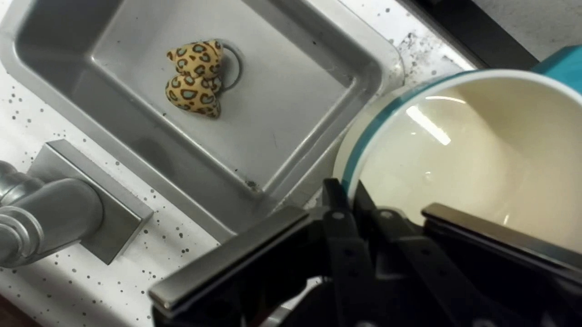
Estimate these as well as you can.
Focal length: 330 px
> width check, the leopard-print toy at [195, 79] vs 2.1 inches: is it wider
no
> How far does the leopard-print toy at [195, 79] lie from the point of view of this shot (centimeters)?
around 28.7 centimeters
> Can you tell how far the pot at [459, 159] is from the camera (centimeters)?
around 20.3 centimeters
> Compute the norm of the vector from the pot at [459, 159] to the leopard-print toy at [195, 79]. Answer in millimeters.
around 214 millimeters
